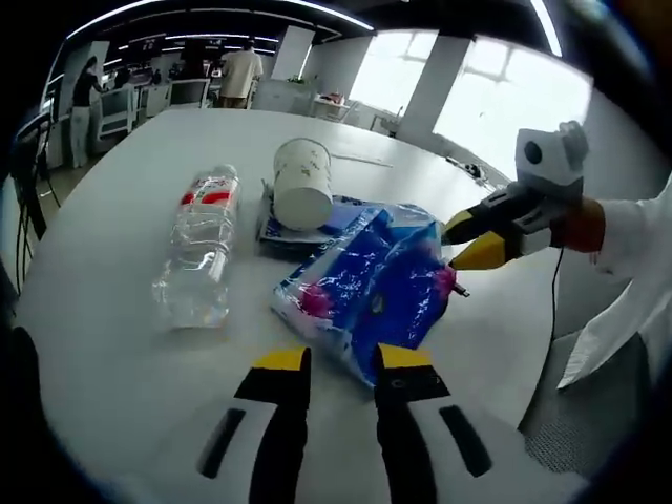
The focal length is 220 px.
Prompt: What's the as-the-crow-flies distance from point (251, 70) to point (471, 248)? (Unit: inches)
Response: Looks like 111.0 in.

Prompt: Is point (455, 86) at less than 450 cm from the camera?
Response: yes

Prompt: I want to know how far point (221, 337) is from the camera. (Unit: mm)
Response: Depth: 121 mm.

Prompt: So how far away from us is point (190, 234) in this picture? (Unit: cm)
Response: 11.8 cm.

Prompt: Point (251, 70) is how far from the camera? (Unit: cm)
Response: Roughly 174.1 cm.

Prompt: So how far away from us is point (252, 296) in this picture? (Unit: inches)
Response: It's roughly 6.1 in from the lens.

